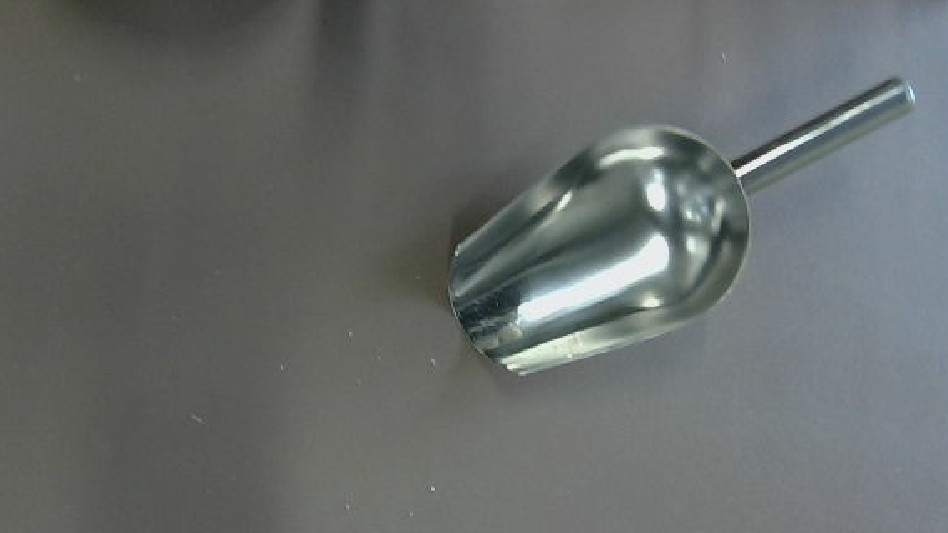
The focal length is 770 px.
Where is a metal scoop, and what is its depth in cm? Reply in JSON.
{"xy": [624, 244], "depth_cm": 38.4}
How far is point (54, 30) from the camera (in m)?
0.380
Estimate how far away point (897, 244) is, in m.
0.427
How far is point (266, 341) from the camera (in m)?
0.384
